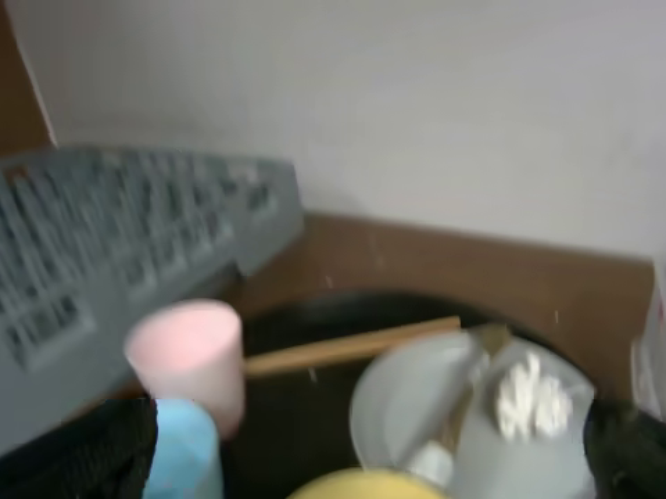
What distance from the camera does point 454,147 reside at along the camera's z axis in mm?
605

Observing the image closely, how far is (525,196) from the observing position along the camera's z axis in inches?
23.12

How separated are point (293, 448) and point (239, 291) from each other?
24.2 cm

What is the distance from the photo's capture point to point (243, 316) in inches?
19.56

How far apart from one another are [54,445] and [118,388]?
1.253ft

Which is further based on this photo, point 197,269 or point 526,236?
point 526,236

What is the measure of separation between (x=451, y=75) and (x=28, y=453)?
59.3 cm

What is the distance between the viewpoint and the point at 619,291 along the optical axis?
48.4 centimetres

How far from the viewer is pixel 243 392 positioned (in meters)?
0.359

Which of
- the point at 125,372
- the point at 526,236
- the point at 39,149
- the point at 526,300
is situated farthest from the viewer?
the point at 39,149

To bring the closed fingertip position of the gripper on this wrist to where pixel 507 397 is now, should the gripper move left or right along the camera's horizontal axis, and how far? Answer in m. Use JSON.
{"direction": "right", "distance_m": 0.129}

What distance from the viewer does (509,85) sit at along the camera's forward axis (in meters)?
0.539

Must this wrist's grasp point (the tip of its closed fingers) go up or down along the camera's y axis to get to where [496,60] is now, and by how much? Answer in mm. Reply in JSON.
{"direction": "up", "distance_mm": 267}

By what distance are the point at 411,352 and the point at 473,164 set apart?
1.049ft

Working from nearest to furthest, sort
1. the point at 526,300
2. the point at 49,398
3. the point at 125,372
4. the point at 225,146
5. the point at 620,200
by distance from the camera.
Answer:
the point at 49,398 < the point at 125,372 < the point at 526,300 < the point at 620,200 < the point at 225,146

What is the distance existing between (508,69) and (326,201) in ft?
1.109

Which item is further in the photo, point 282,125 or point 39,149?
point 39,149

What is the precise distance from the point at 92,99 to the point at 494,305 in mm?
836

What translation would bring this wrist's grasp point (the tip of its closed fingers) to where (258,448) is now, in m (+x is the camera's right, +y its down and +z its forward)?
(-0.062, 0.113, 0.244)

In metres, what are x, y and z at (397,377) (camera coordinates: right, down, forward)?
(0.055, 0.108, 0.377)

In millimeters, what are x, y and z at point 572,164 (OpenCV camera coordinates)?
(301, -107, 542)

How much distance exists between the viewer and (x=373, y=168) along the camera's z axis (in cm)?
67.6

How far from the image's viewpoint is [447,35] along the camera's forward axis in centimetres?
54.9

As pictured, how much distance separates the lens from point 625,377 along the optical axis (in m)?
0.370

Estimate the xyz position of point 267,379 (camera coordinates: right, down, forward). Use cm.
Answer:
(-5.7, 11.5, 40.4)

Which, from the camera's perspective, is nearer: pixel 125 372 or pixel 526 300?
pixel 125 372

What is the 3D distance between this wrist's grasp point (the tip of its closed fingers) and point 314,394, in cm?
30.1
